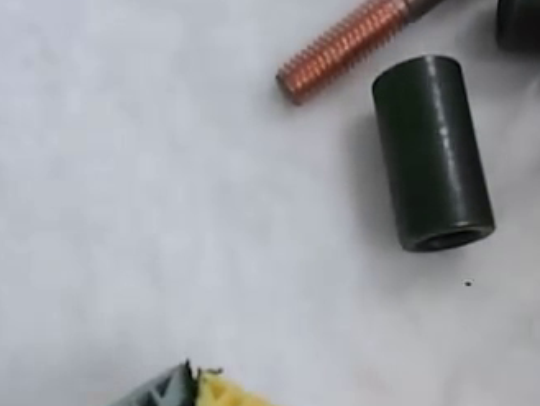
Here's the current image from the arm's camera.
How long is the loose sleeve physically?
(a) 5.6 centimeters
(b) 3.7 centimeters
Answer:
b
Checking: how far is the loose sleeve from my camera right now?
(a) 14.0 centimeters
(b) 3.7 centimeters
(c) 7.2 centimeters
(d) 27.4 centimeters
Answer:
a
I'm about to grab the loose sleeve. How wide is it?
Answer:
1.8 centimeters
